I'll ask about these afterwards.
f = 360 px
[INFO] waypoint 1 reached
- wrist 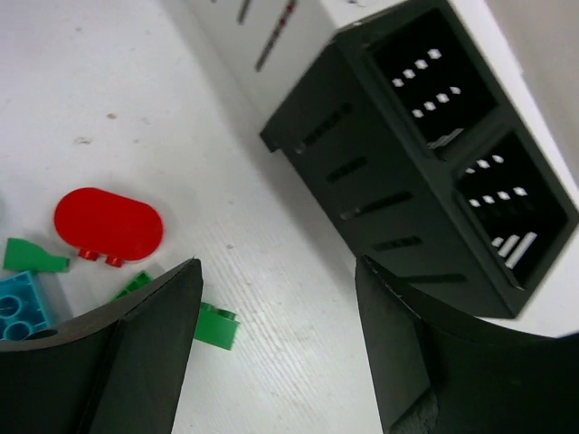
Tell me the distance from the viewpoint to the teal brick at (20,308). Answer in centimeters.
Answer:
about 20.2 cm
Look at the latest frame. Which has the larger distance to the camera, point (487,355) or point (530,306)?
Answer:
point (530,306)
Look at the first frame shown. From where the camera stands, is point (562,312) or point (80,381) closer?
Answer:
point (80,381)
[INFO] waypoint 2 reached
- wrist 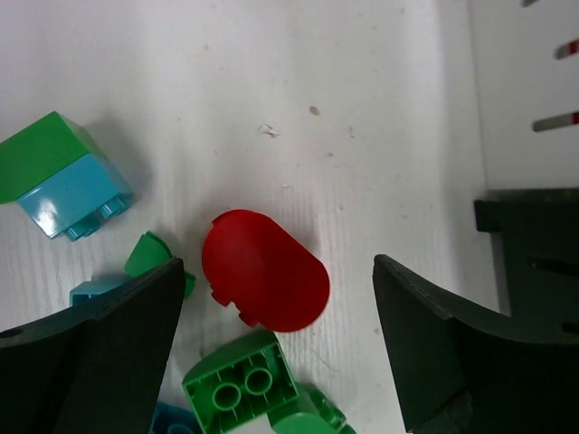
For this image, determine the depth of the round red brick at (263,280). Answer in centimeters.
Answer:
about 15.6 cm
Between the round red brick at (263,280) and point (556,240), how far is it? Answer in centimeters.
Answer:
about 14.2 cm
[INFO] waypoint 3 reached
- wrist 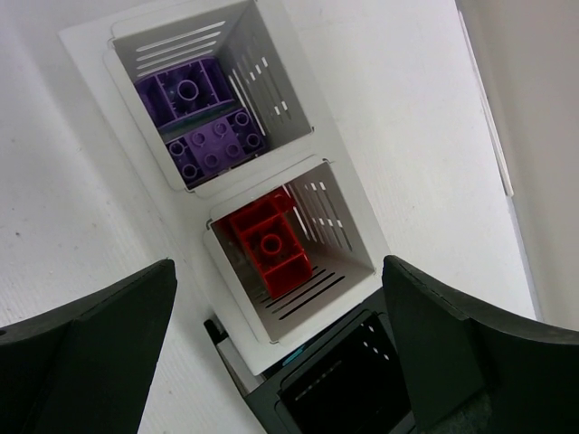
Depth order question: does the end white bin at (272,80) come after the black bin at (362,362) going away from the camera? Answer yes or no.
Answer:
no
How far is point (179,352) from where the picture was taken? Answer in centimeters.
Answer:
about 30.0 cm
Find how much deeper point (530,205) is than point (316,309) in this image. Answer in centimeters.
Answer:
about 26.8 cm
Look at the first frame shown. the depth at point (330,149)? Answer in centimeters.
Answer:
about 24.2 cm
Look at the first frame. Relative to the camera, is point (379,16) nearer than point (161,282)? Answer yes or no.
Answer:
no
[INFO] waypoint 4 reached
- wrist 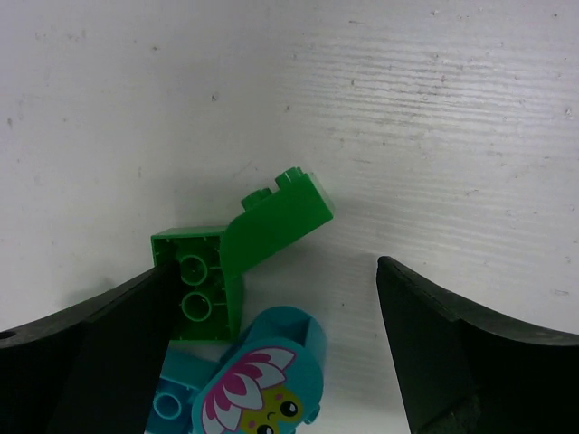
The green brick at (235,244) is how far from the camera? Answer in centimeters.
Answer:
about 13.5 cm
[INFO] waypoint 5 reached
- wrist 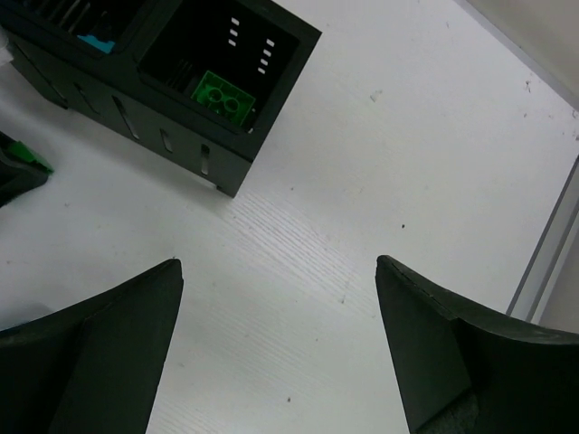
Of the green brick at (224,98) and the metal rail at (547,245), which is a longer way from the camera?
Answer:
the metal rail
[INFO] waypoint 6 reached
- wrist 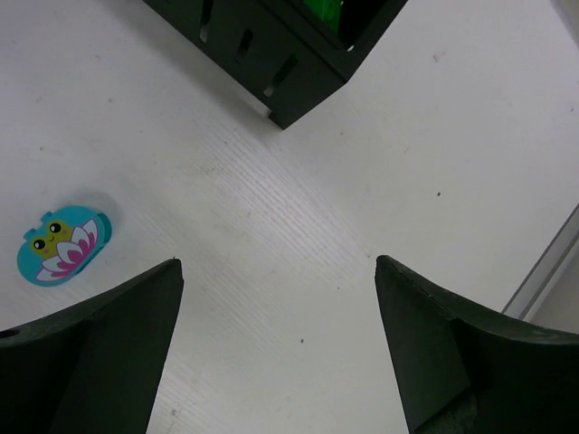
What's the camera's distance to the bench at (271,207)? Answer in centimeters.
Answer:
about 32.8 cm
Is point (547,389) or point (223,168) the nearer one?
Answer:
point (547,389)
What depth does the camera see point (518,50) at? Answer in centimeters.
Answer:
about 41.5 cm
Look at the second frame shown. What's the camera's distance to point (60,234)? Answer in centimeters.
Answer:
about 13.6 cm
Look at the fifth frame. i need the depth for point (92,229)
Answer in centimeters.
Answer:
about 31.2 cm
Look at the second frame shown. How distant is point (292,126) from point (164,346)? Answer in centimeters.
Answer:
about 12.2 cm
